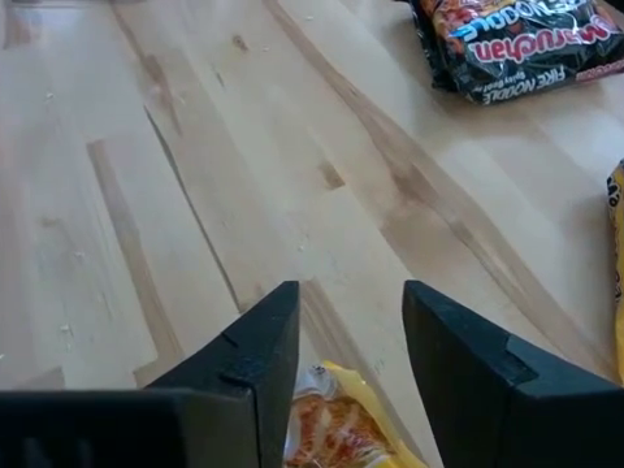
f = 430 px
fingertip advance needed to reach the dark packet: 7.7 inches
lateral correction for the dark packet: 4.5 inches right
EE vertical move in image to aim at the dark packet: up
